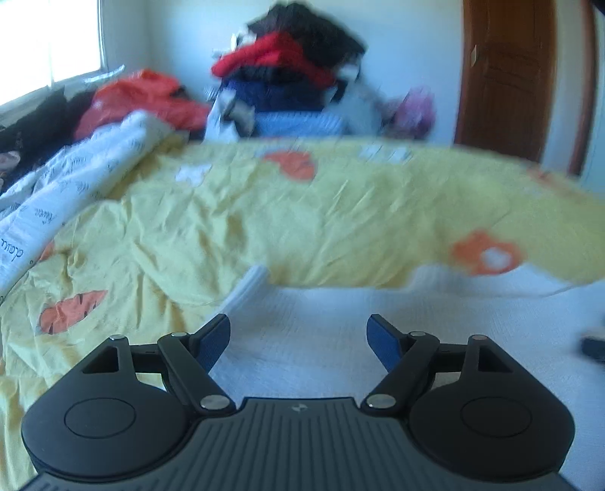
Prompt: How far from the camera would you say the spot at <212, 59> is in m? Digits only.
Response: 1.911

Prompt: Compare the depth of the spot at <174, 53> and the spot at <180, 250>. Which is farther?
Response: spot at <174, 53>

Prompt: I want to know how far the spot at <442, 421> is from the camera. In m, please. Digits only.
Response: 0.049

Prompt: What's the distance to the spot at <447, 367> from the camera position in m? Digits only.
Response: 0.082

